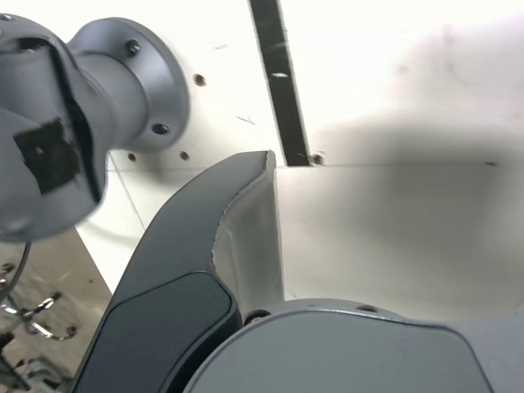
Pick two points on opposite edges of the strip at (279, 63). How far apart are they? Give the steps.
Real size ~ 1.7 cm
Opposite edges: (265, 67), (289, 61)
Size in the image = sqrt((289 - 265)**2 + (67 - 61)**2) = 25 px
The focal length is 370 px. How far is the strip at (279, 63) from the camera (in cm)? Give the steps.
Distance = focal length * real size / size in the image = 370 * 1.7 / 25 = 25.2 cm
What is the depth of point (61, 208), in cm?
21.3
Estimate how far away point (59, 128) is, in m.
0.199
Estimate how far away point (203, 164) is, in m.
0.306
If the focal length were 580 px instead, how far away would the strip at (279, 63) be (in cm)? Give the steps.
Distance = focal length * real size / size in the image = 580 * 1.7 / 25 = 39.4 cm
